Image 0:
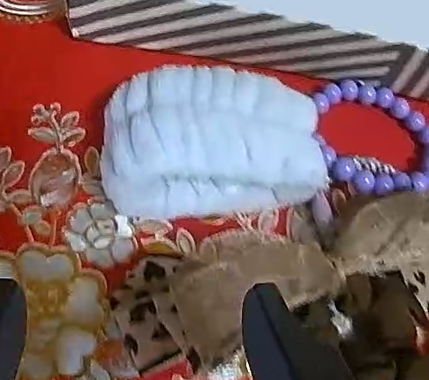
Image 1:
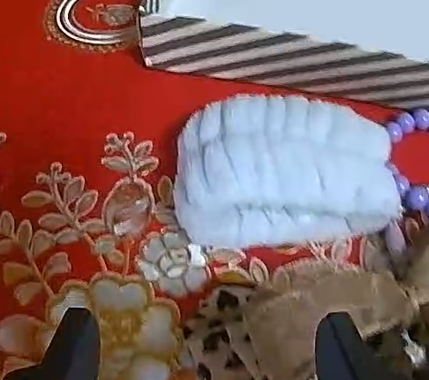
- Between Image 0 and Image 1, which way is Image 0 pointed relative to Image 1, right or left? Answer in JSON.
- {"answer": "right"}
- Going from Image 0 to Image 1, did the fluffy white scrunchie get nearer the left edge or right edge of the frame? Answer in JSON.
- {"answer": "right edge"}
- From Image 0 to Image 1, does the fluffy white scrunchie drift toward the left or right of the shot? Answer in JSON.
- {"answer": "right"}
